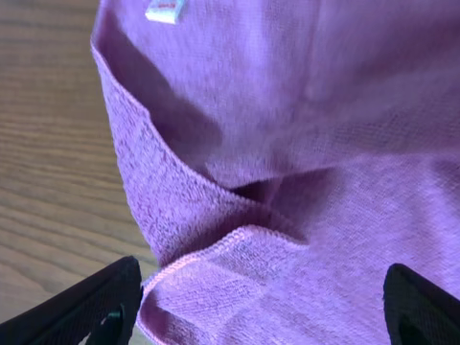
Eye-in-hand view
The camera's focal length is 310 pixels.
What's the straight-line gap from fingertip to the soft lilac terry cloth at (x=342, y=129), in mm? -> 91 mm
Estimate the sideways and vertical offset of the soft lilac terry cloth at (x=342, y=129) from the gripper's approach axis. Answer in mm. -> 40 mm right and 25 mm up
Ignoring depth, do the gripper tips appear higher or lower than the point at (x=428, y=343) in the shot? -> Higher
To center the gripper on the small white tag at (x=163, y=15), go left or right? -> Left
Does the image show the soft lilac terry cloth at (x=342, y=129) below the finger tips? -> No
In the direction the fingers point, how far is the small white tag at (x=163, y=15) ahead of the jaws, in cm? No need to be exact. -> 15 cm
